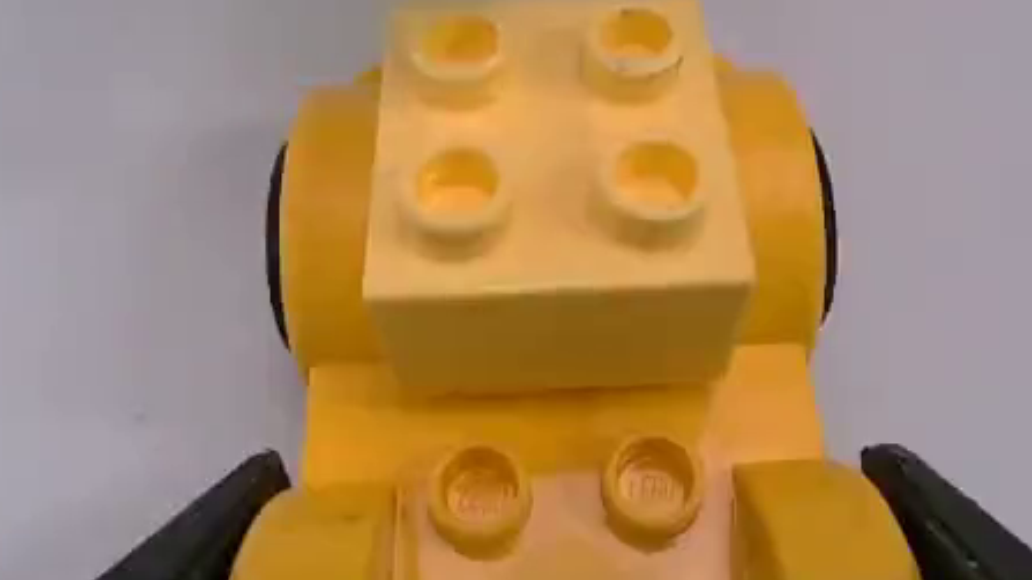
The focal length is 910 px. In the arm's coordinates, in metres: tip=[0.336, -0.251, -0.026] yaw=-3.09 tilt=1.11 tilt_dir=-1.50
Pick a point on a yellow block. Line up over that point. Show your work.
Yellow block: pixel (559, 243)
Spot straight below the gripper: (580, 500)
Error right in the picture ≈ 0.000 m
Error up in the picture ≈ 0.011 m
Picture right, in the arm's axes = (cos(yaw), sin(yaw)) = (cos(-3.09), sin(-3.09)) = (-0.999, -0.052)
Picture up, in the arm's axes = (-sin(yaw), cos(yaw)) = (0.052, -0.999)
Move = error right · picture right + error up · picture up = 0.000 · (-0.999, -0.052) + 0.011 · (0.052, -0.999) = (0.001, -0.011) m
Target = tip + move = (0.336, -0.251) + (0.001, -0.011) = (0.337, -0.262) m
Distance to move = √(0.001² + (-0.011)²) = 0.011 m
Already lined up (within 0.02 m)? 0.011 < 0.02, so yes
